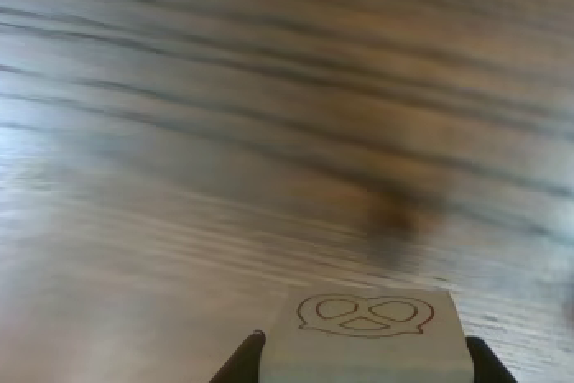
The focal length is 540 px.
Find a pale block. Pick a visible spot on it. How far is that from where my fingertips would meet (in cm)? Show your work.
Where the fingertips would meet: at (361, 366), depth ≈ 9.5 cm
Pale block: at (364, 359), depth ≈ 7.3 cm
Forward = object depth - fingertip depth = 7.3 - 9.5 = -2.2 cm
Right of the fingertips ≈ 0.0 cm
Down from the fingertips ≈ -0.9 cm
Straight-line distance = √(forward² + right² + down²) = √((-2.2)² + 0.0² + (-0.9)²) = 2.4 cm
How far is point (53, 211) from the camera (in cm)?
11.2
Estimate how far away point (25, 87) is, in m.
0.096
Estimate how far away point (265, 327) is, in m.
0.125
